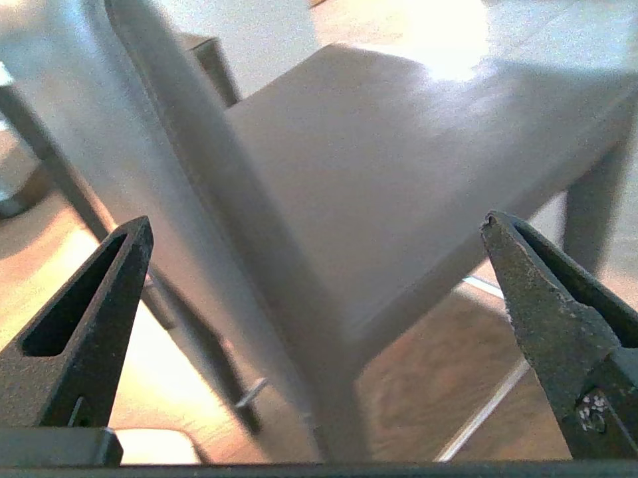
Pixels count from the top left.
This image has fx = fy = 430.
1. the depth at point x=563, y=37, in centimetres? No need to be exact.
~170 centimetres
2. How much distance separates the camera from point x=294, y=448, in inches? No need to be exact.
~30 inches
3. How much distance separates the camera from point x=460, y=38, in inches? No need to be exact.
~75 inches
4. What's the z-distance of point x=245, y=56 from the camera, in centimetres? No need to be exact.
~152 centimetres
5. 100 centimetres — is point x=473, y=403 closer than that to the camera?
Yes
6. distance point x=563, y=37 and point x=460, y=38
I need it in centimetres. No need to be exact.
~39 centimetres
